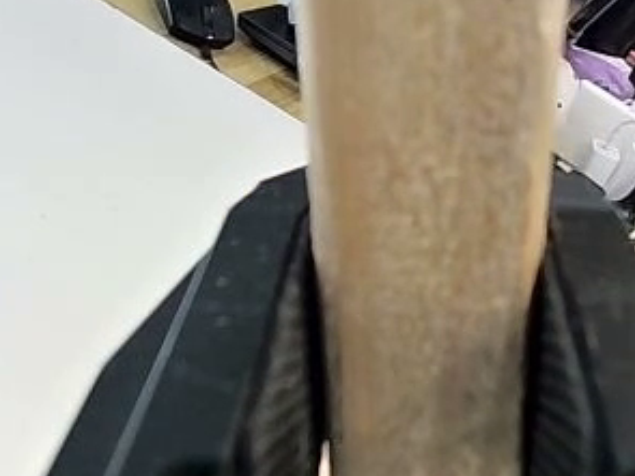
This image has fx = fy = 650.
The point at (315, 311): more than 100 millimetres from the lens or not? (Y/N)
N.
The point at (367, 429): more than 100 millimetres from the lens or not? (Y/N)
N.
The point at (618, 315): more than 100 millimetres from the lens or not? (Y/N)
N.
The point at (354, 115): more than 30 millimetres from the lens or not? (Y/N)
Y.
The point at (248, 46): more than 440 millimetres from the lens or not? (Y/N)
Y.
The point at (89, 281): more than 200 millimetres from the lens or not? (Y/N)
Y.
